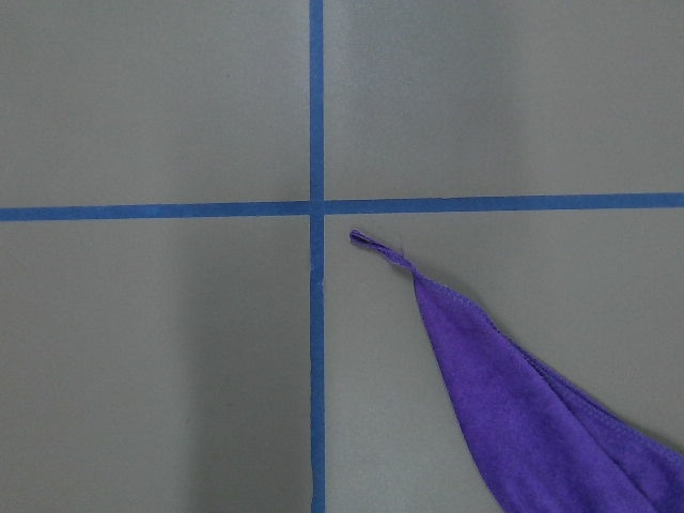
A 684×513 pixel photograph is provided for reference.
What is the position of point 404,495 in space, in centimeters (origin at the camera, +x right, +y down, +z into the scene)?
(4.2, 16.6, 34.0)

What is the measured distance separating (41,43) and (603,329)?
45.8 centimetres

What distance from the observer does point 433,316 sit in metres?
0.336

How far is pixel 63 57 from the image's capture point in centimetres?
37.0

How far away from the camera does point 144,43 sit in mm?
365

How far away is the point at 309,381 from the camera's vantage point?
13.64 inches

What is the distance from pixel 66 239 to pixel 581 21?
0.399 m

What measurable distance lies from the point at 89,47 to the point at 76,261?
160 mm

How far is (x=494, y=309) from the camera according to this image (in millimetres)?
340

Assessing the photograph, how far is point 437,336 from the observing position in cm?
33.5

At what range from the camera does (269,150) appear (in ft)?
1.163

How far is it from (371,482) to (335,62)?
0.972 feet

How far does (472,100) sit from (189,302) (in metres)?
0.246

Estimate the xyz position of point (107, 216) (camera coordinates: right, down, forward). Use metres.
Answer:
(-0.172, -0.028, 0.361)

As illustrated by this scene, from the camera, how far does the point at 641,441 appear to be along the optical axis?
1.057 ft

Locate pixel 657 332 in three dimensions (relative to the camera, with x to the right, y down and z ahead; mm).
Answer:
(211, 52, 331)

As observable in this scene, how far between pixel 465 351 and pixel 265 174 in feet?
0.608

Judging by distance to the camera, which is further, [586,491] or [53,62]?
[53,62]

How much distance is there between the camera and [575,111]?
1.113 feet

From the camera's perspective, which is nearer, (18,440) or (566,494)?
(566,494)

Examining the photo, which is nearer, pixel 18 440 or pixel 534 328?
pixel 534 328
